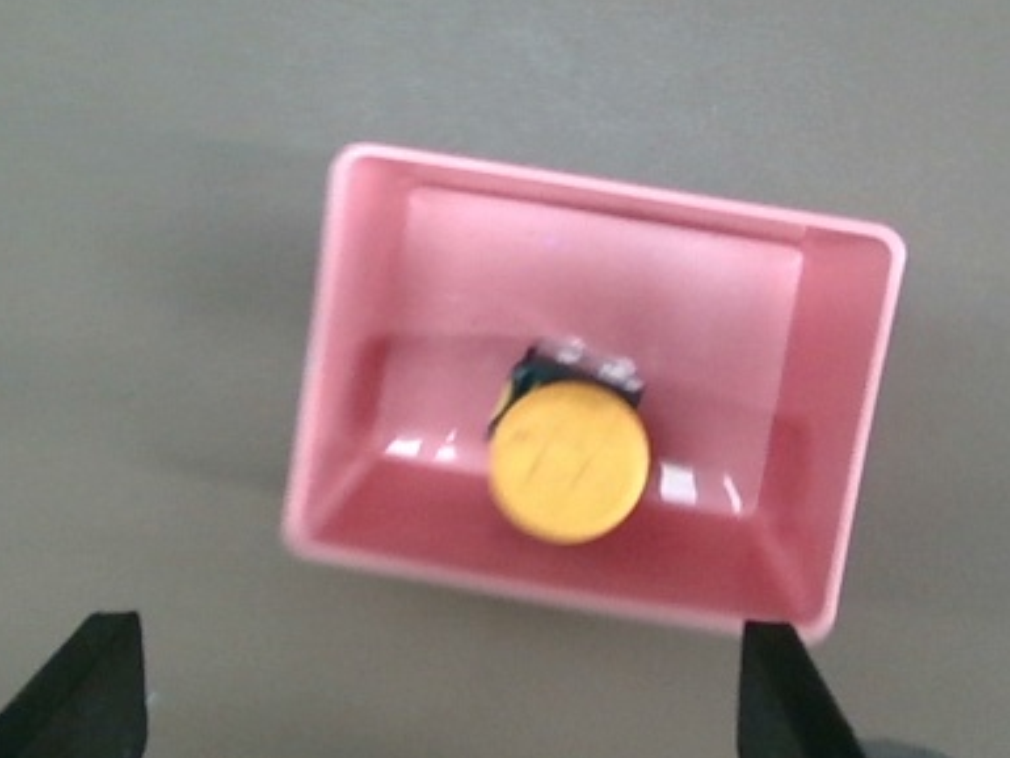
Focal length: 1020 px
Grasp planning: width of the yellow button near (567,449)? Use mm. 37 mm.
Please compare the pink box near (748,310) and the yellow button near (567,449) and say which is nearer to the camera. The yellow button.
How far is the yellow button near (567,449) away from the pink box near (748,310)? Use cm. 10 cm.
